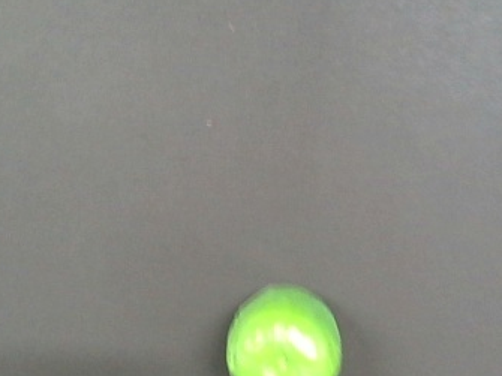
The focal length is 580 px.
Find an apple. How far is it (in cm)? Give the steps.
Location: (286, 349)
Opposite edges: (225, 350), (340, 350)
Apparent size = 340 - 225 = 115 px
True size: about 6.9 cm
Depth = focal length * true size / apparent size = 580 * 6.9 / 115 = 34.8 cm
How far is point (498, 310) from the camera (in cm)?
39.3
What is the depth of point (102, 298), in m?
0.400
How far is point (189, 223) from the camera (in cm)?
39.2
